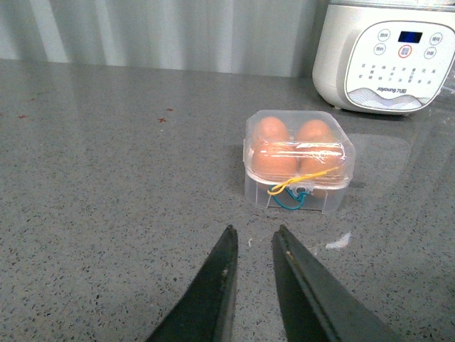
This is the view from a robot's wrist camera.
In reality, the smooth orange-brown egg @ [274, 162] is 1.6 inches wide.
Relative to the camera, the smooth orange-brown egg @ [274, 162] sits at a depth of 9.8 inches.
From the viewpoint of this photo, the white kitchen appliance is 16.9 inches away.
